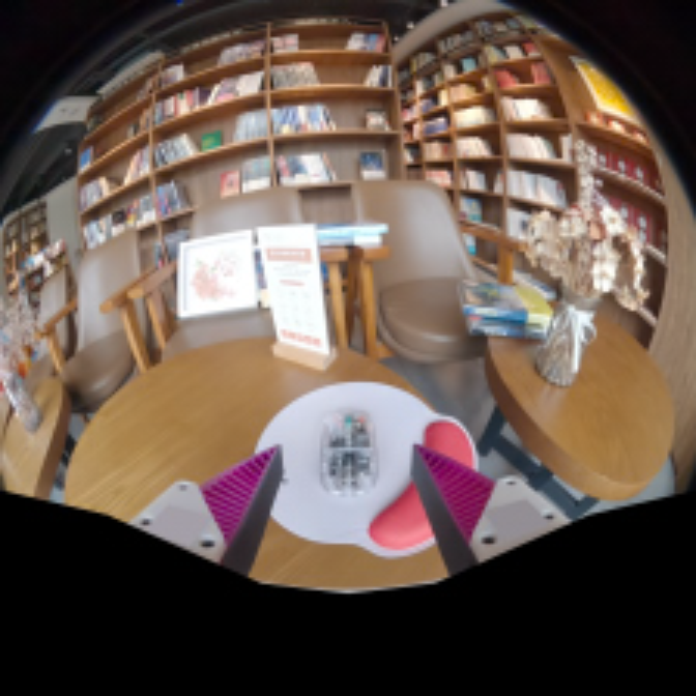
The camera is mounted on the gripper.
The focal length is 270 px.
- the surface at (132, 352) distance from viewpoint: 72.6cm
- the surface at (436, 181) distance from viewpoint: 283.9cm
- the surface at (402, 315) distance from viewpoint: 77.9cm
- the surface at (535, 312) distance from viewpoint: 45.8cm
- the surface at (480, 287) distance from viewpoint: 56.5cm
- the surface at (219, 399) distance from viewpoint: 37.7cm
